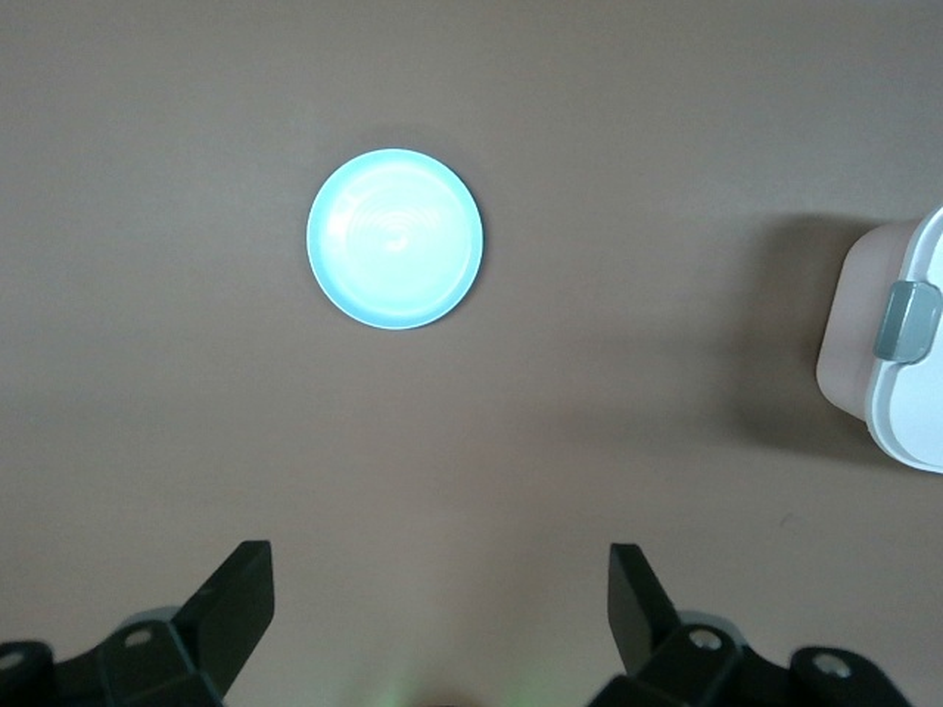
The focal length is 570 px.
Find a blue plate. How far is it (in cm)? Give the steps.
Position in the image: (394, 224)
Endpoints: (394, 149), (394, 329)
Span in the image = 329 - 149 = 180 px
Actual span ≈ 18.5 cm
Depth = focal length × actual span / span in the image = 570 × 18.5 / 180 = 58.6 cm
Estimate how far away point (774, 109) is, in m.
0.575
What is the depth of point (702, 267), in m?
0.604
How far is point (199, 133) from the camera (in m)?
0.601
